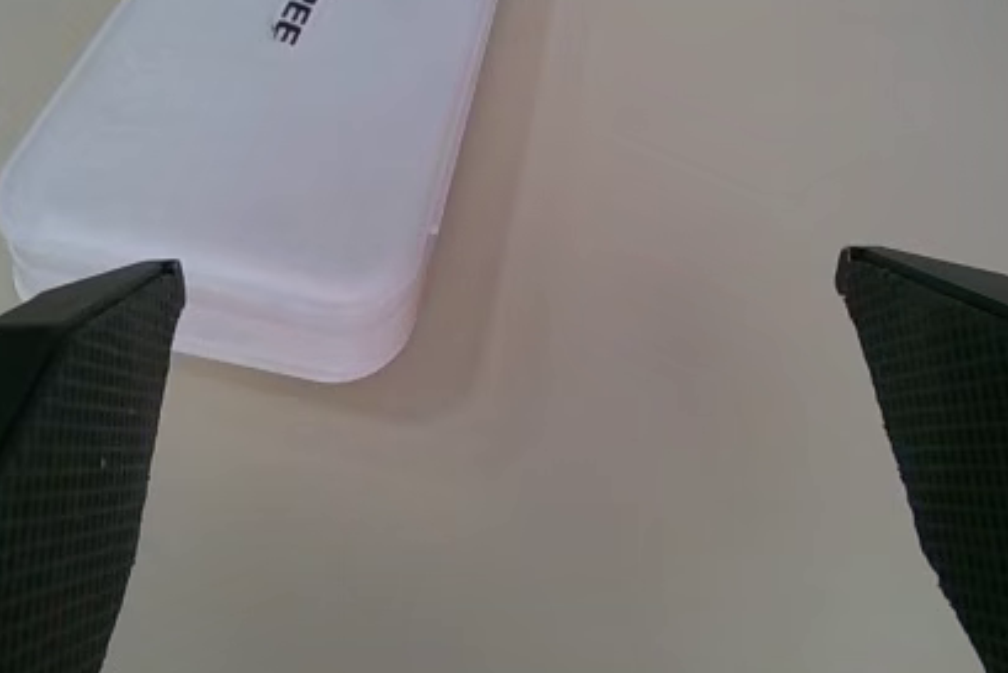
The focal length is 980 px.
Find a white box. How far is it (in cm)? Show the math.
Position in the image: (255, 126)
Opposite edges: (96, 34), (461, 129)
Size in the image = sqrt((461 - 96)^2 + (129 - 34)^2) = 377 px
Actual size ≈ 7.1 cm
Depth = focal length * actual size / size in the image = 980 * 7.1 / 377 = 18.5 cm
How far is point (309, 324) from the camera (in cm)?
15.6
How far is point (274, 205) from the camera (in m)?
0.161
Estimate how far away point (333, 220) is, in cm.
16.0
